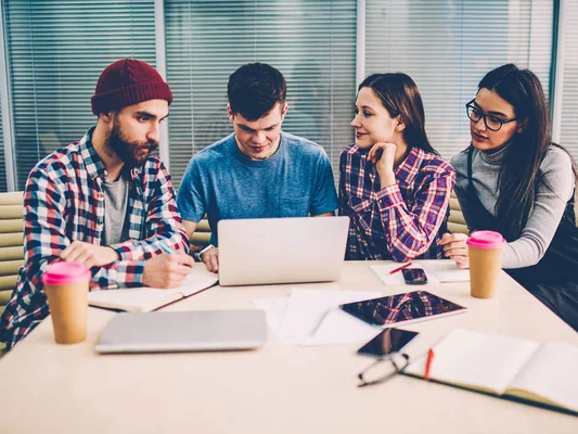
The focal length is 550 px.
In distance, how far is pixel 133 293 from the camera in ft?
4.48

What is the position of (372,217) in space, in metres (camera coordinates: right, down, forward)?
(0.31, 0.00, 2.06)

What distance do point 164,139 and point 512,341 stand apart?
263 centimetres

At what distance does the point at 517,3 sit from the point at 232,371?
3024 millimetres

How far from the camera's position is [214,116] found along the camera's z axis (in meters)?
3.30

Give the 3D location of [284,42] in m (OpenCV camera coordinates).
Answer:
(-0.03, -1.03, 3.23)

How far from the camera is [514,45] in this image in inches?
126

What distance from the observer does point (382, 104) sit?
6.63 feet

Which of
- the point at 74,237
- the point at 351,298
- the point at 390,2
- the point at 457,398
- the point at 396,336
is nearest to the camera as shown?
the point at 457,398

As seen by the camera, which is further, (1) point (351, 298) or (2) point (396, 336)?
(1) point (351, 298)

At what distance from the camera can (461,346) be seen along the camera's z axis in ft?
3.36

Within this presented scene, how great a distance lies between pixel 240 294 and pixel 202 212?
2.65 feet

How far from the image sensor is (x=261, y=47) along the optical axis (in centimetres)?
324

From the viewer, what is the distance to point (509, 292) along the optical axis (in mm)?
1397

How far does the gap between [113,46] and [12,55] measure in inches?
23.3

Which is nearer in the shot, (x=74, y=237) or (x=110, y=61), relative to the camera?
(x=74, y=237)

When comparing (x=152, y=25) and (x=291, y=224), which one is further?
(x=152, y=25)

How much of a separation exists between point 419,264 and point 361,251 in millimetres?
481

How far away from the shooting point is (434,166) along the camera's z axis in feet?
6.43

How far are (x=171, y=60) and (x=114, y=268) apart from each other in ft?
6.92

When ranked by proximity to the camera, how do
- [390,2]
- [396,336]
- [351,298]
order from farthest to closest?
[390,2], [351,298], [396,336]

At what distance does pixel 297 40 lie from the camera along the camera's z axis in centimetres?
323

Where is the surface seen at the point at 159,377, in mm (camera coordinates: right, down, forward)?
(-225, 279, 960)
